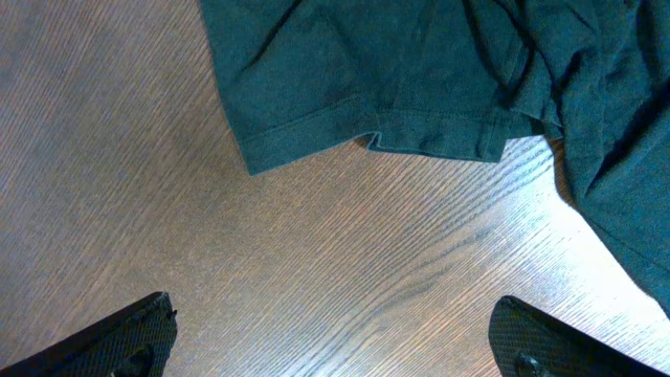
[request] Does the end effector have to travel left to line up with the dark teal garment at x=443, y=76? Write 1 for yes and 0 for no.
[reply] 0
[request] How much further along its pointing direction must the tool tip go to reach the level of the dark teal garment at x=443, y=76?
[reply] ~133 mm
